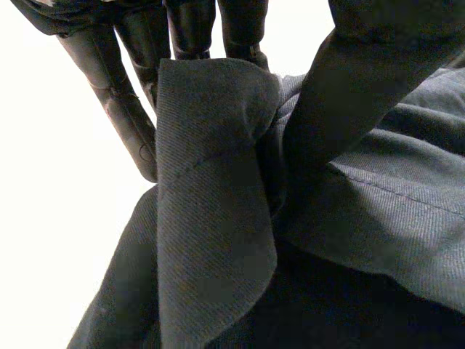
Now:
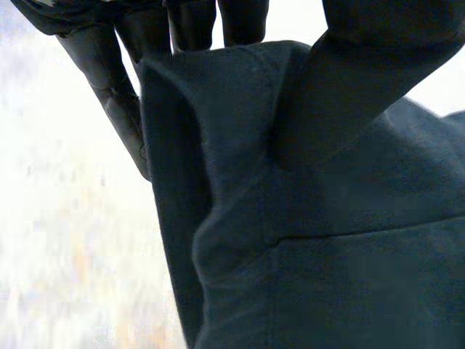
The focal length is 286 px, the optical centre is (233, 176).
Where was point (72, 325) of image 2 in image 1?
[34, 290]
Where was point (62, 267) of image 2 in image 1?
[28, 243]
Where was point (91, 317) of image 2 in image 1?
[51, 285]
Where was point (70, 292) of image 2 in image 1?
[34, 264]
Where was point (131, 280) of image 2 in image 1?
[87, 259]
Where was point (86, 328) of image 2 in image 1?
[46, 293]
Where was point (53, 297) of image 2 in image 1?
[19, 266]
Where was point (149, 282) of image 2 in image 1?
[102, 262]
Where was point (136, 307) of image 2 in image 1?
[89, 281]
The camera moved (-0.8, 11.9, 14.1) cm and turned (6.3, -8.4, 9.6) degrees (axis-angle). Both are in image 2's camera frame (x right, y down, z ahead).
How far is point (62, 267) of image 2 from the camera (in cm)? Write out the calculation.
In image 1: (28, 243)
Lens distortion: small
Corrected for the turn = (28, 243) rotated by (-6.3, 8.4, -9.6) degrees = (95, 299)
Disparity in x = 95 − 62 = 33 px
Pixels from centre = 95 − 233 = -138 px
Depth = (focal length × move right − pixels from centre × move ahead) ÷ disparity = (286 × (-0.8) − (-138) × 14.1) ÷ 33 = (-228.8 − (-1945.8)) ÷ 33 = 1717 ÷ 33 = 52.0 cm
